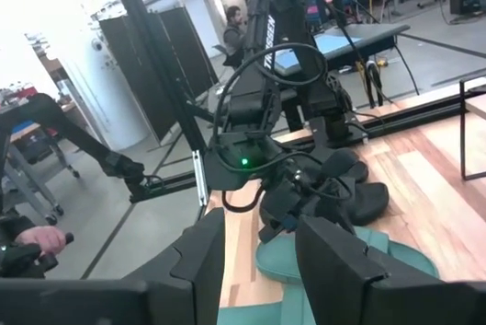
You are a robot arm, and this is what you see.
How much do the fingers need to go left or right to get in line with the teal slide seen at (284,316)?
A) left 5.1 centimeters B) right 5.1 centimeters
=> B) right 5.1 centimeters
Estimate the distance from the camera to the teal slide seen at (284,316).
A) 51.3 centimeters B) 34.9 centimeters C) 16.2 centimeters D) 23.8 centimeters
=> B) 34.9 centimeters
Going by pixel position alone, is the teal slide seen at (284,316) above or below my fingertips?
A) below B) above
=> A) below
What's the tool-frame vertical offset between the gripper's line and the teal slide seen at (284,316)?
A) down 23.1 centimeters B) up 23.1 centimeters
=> A) down 23.1 centimeters
